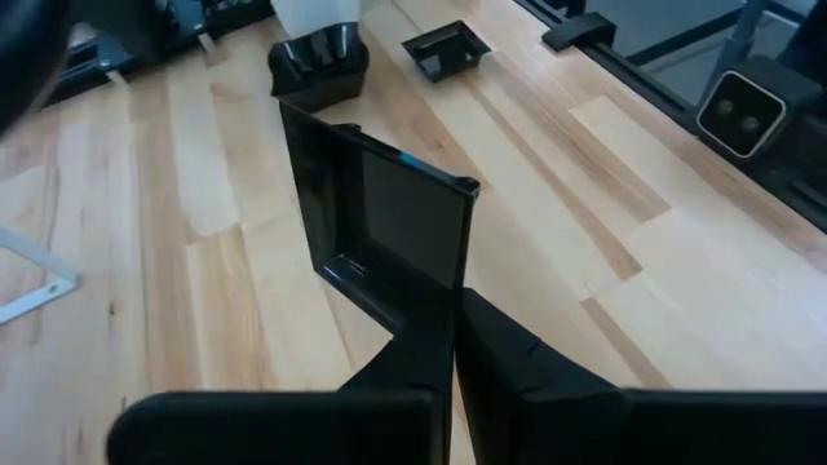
(1) For a two-finger grasp, how wide is the square black mini plate at (446,51)? (Unit: centimeters)
Solution: 5.9 cm
(2) Tell me the distance from the viewpoint to the square black mini plate at (446,51). (Unit: centimeters)
Solution: 38.4 cm
